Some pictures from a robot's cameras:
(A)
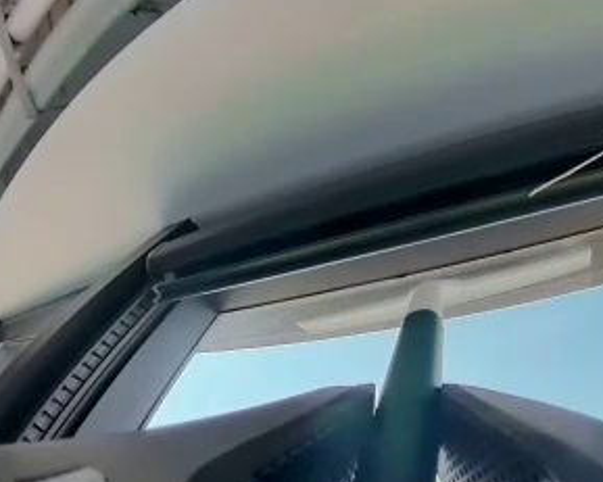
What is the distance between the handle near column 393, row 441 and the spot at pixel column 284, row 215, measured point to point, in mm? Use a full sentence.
The segment joining the handle near column 393, row 441 and the spot at pixel column 284, row 215 has a length of 229 mm.
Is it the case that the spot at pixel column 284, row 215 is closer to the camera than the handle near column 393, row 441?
No.
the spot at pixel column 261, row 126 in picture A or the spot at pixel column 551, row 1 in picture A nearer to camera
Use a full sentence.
For the spot at pixel column 261, row 126 in picture A versus the spot at pixel column 551, row 1 in picture A, closer to the camera is the spot at pixel column 551, row 1 in picture A.
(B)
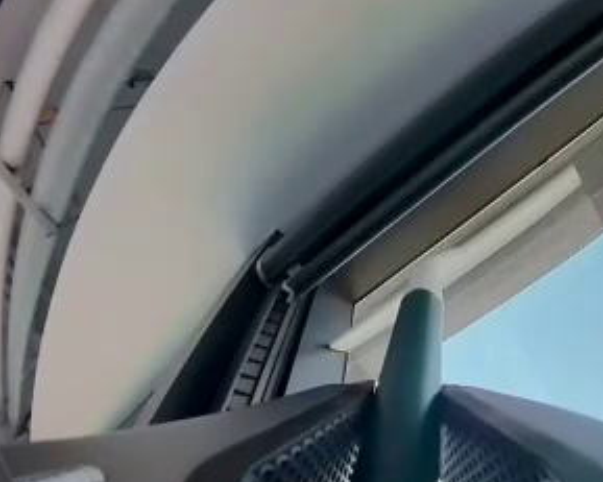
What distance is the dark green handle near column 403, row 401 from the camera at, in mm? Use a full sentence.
The dark green handle near column 403, row 401 appears at a camera distance of 100 mm.
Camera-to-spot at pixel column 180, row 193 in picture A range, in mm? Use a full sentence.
The distance between the lens and the spot at pixel column 180, row 193 in picture A is 469 mm.
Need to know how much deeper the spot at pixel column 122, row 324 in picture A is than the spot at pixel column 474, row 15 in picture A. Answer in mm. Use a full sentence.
The camera's distance to the spot at pixel column 122, row 324 in picture A is greater than its distance to the spot at pixel column 474, row 15 in picture A by 118 mm.
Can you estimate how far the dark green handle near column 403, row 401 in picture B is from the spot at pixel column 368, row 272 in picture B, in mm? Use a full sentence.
The real-world distance between the spot at pixel column 368, row 272 in picture B and the dark green handle near column 403, row 401 in picture B is approximately 237 mm.
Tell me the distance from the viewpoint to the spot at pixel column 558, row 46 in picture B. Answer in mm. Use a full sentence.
The spot at pixel column 558, row 46 in picture B appears at a camera distance of 168 mm.
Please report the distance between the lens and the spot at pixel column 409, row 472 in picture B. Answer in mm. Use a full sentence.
The scene depth at the spot at pixel column 409, row 472 in picture B is 82 mm.
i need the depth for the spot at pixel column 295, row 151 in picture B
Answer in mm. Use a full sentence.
The camera sees the spot at pixel column 295, row 151 in picture B at a depth of 393 mm.
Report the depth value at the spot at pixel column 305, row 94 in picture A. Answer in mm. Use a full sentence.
In camera coordinates, the spot at pixel column 305, row 94 in picture A has a depth of 332 mm.
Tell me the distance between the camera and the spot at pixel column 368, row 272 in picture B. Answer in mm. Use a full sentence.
As far as I can tell, the spot at pixel column 368, row 272 in picture B is 333 mm from the camera.
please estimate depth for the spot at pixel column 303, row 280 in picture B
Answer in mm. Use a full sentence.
The scene depth at the spot at pixel column 303, row 280 in picture B is 320 mm.
